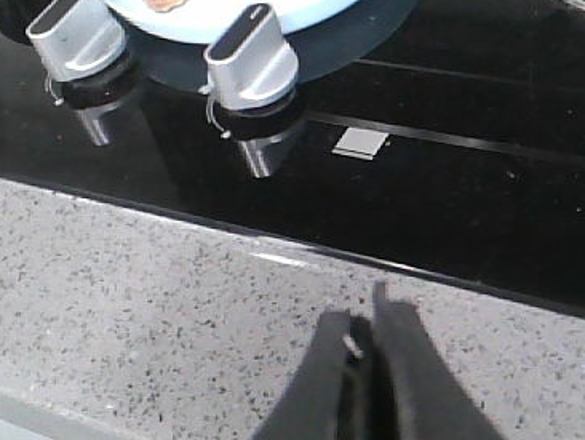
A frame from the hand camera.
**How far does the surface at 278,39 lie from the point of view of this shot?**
352 millimeters

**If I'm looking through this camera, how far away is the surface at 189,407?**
281 millimeters

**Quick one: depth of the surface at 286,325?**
294 millimeters

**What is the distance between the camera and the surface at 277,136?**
350 millimeters

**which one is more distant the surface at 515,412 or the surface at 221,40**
The surface at 221,40

